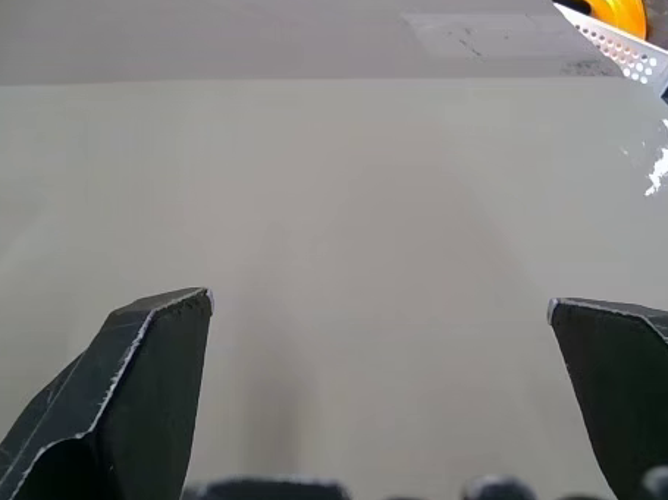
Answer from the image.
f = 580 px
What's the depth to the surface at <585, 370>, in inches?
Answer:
about 4 inches
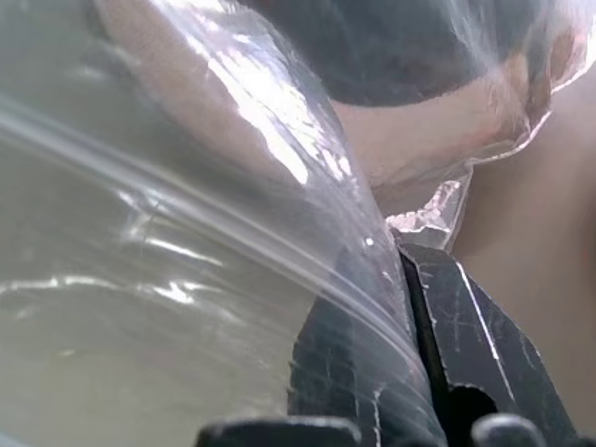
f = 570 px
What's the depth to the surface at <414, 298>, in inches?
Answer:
about 3 inches
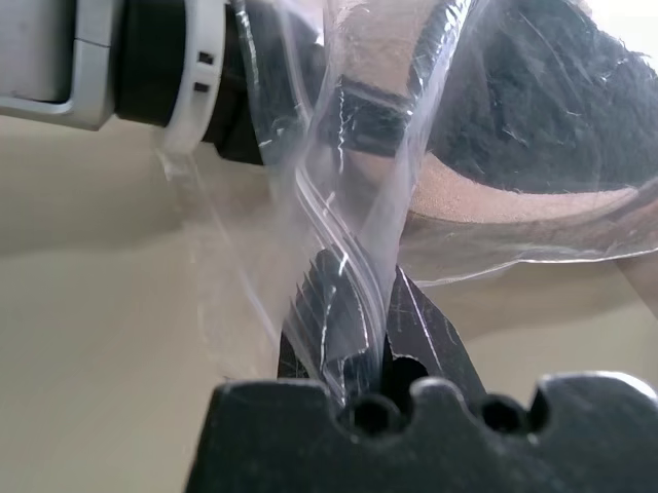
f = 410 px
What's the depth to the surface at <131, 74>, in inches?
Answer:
about 5 inches
